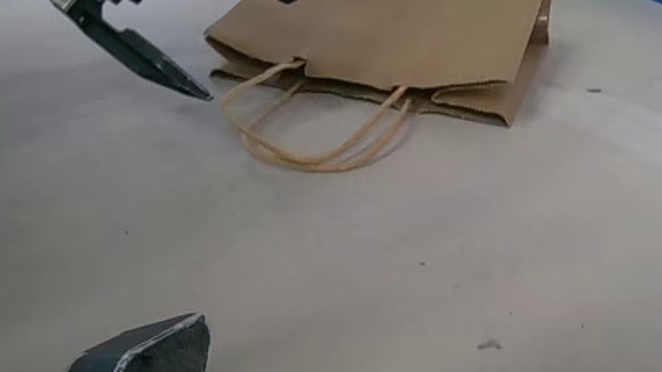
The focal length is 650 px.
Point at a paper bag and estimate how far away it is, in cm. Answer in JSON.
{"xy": [421, 31], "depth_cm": 38.4}
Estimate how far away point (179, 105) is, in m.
0.37
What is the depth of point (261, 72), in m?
0.39
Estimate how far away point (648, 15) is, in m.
0.51
